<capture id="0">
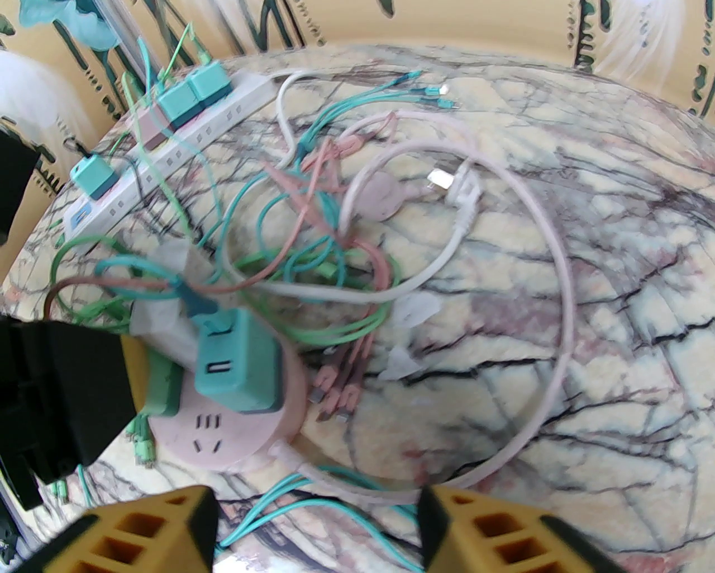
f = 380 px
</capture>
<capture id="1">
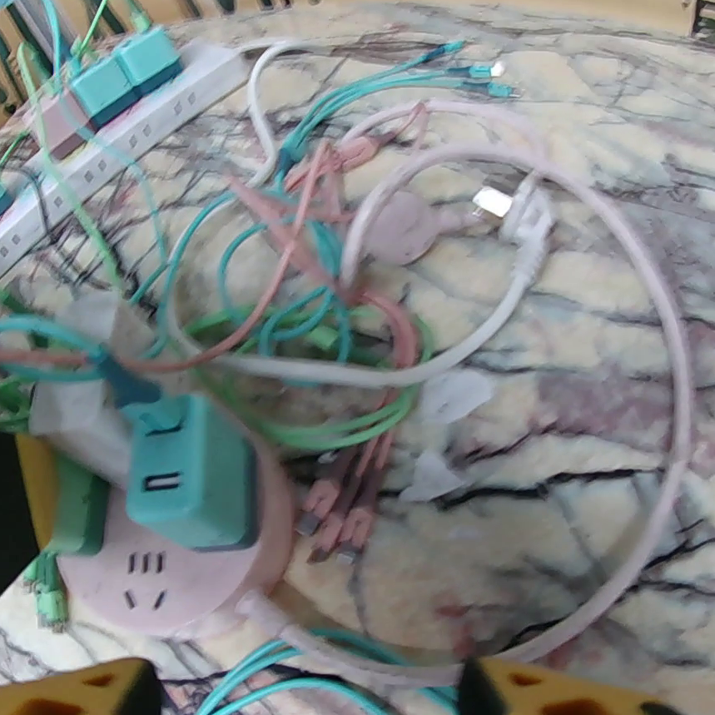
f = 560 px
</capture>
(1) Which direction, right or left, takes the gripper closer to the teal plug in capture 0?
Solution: Left.
